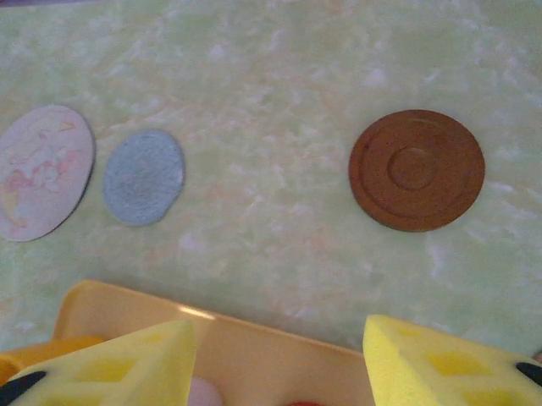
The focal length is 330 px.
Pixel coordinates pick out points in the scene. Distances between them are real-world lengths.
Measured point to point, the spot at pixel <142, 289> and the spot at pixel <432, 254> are 27.9 cm apart.
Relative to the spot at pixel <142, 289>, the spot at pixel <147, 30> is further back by 8.0 cm.
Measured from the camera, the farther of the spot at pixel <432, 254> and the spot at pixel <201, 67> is the spot at pixel <201, 67>.
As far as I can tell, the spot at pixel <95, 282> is 34.0 cm from the camera.
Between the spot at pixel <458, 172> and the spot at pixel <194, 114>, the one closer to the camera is the spot at pixel <458, 172>.
